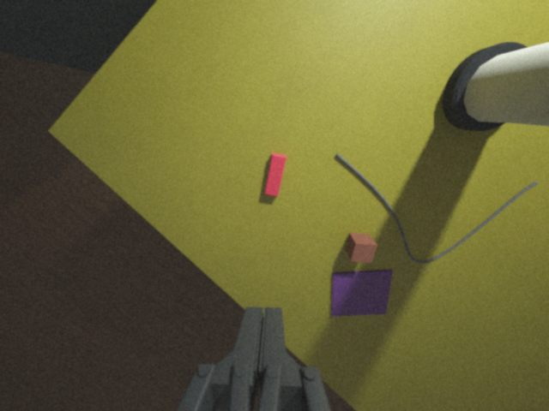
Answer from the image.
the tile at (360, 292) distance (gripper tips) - 0.311m.
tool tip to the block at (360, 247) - 0.230m.
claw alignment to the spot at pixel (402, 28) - Right: 0.141m and up: 0.198m.
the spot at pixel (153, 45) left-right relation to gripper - Left.
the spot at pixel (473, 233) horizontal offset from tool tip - Right: 0.302m.
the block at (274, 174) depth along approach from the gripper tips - 0.198m.
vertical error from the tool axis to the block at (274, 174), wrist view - Up: 0.036m.
